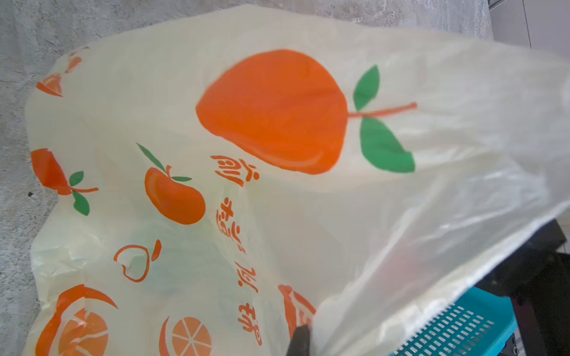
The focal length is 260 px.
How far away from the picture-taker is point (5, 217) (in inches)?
8.85

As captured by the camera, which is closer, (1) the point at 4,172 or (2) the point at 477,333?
(1) the point at 4,172

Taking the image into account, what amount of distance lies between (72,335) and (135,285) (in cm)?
4.9

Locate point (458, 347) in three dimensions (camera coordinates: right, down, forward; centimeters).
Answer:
(21.9, 20.0, 30.2)

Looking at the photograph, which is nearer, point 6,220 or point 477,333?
point 6,220

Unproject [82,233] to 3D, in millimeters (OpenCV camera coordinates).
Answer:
(-165, 43, 229)

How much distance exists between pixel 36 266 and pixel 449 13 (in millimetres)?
738

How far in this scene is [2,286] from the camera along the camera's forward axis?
22.0 cm

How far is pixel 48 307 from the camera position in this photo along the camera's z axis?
0.715 ft

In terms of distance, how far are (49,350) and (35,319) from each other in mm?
32

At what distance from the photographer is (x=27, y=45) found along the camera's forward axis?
24.2cm

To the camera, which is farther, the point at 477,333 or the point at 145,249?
the point at 477,333

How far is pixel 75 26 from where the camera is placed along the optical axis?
25.8cm

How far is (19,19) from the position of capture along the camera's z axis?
242mm

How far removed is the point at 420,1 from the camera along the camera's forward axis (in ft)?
1.585

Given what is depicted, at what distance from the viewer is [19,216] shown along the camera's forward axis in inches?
8.98

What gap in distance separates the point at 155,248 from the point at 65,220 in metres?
0.072

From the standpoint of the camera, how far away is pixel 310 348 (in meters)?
0.078

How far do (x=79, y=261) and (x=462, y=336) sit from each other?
430 millimetres

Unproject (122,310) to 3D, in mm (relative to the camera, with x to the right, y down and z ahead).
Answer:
(-131, 101, 222)

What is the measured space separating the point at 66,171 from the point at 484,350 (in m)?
0.463
